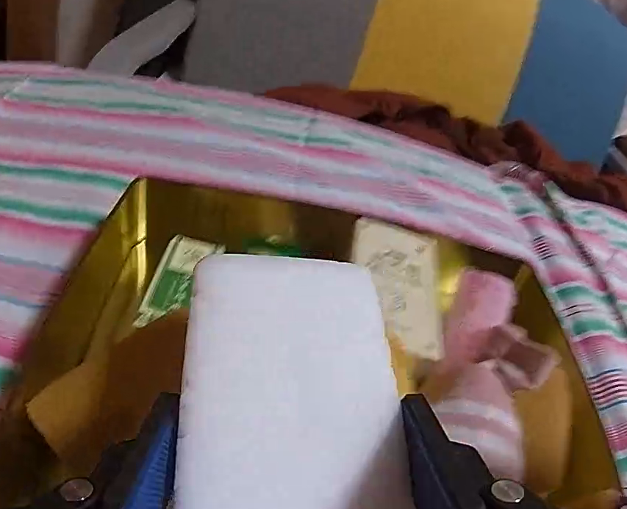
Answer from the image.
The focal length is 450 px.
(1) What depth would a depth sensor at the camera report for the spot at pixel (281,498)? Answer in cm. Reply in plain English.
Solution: The camera is 8.8 cm from the spot at pixel (281,498).
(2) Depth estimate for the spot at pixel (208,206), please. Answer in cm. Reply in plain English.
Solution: Roughly 26.9 cm from the viewpoint.
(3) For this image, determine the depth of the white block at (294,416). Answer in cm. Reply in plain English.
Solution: The depth is 10.3 cm.
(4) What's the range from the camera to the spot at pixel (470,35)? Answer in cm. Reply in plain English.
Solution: Maybe 89.7 cm.
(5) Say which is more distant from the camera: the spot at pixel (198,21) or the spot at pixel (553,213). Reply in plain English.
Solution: The spot at pixel (198,21).
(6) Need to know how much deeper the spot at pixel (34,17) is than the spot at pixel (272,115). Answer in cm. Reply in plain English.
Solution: 45.9 cm, approximately.
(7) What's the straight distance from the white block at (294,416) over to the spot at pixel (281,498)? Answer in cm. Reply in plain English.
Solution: They're about 2.1 cm apart.
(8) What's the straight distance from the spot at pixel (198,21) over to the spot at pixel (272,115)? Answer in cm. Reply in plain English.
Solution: It comes to 59.0 cm.
